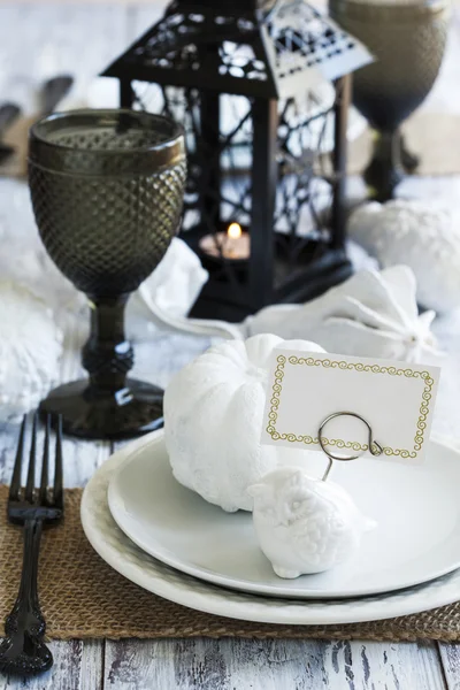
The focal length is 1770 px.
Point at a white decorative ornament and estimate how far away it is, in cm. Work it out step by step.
Position in the image: (358, 319)
Edges: (245, 321), (434, 316)
Apparent size = sqrt((434 - 245)^2 + (321 - 316)^2) = 189 px
Physical size: about 11.8 cm
Distance from the camera = focal length * physical size / apparent size = 1770 * 11.8 / 189 = 110.5 cm
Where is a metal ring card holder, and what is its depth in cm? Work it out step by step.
Position in the image: (346, 458)
Edges: (321, 447), (372, 434)
Apparent size = sqrt((372 - 321)^2 + (447 - 434)^2) = 53 px
Physical size: about 2.5 cm
Distance from the camera = focal length * physical size / apparent size = 1770 * 2.5 / 53 = 83.5 cm
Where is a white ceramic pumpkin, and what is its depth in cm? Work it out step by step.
Position in the image: (224, 421)
Edges: (208, 501), (240, 340)
Apparent size = sqrt((240 - 208)^2 + (501 - 340)^2) = 164 px
Physical size: about 8.3 cm
Distance from the camera = focal length * physical size / apparent size = 1770 * 8.3 / 164 = 89.6 cm
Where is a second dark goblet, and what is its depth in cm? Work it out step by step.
Position in the image: (107, 246)
Edges: (107, 110), (107, 437)
Apparent size = 437 - 110 = 327 px
Physical size: about 19.1 cm
Distance from the camera = focal length * physical size / apparent size = 1770 * 19.1 / 327 = 103.4 cm
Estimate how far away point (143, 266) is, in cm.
104.7
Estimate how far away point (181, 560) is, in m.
0.848
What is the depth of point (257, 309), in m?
1.224
